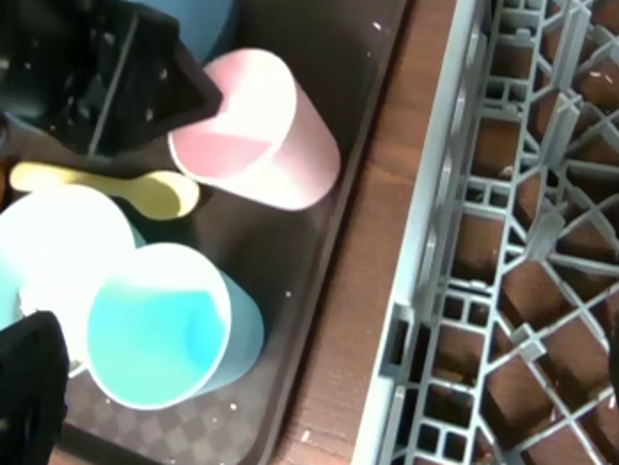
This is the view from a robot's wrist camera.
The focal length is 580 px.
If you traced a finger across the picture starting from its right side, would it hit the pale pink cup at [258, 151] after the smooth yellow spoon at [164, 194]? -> no
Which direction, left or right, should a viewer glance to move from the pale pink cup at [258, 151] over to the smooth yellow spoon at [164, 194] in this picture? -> left
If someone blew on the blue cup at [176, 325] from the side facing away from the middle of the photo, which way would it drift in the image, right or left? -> right
